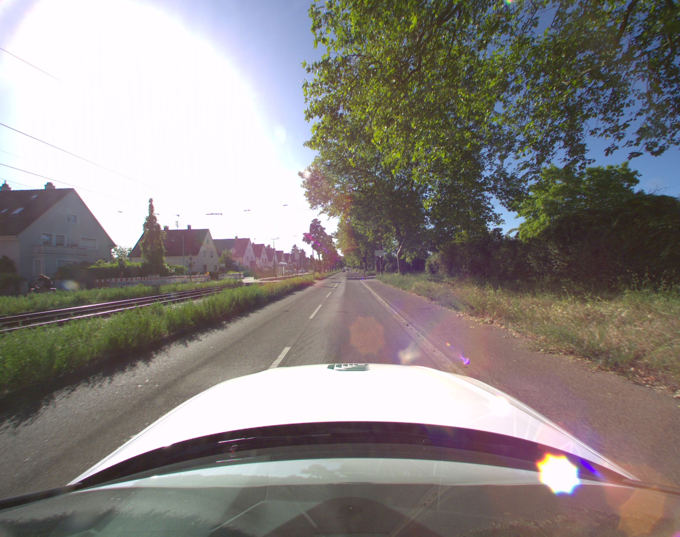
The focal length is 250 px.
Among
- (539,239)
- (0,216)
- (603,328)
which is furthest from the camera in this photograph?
(0,216)

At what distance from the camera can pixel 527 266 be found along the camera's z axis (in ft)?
46.9

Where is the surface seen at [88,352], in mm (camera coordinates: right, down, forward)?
(-4035, 1333, 4002)

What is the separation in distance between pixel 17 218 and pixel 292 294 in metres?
31.5

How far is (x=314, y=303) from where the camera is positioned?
1134cm

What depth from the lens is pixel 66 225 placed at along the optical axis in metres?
27.8

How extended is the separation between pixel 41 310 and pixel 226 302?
920 cm

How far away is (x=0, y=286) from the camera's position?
1921 cm

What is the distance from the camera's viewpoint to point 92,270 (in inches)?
956

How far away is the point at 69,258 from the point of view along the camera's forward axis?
26.8 m

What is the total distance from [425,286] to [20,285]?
1150 inches

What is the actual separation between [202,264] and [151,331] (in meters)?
54.9

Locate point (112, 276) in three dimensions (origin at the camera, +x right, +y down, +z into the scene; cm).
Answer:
(-2375, 94, 2596)

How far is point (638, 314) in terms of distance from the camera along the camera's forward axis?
4.51 meters

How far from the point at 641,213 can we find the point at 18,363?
1667 centimetres

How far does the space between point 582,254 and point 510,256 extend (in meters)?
5.05

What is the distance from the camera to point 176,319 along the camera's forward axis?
6.45 meters

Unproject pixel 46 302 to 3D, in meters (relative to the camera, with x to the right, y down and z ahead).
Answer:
(-12.81, 1.52, 10.91)

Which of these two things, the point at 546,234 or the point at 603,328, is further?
the point at 546,234

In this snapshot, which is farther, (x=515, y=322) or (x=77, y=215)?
(x=77, y=215)

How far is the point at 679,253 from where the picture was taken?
25.0 feet

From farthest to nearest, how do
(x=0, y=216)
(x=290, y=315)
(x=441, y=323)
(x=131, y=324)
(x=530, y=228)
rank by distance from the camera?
(x=530, y=228) > (x=0, y=216) > (x=290, y=315) > (x=441, y=323) > (x=131, y=324)

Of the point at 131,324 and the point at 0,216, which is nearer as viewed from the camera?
the point at 131,324
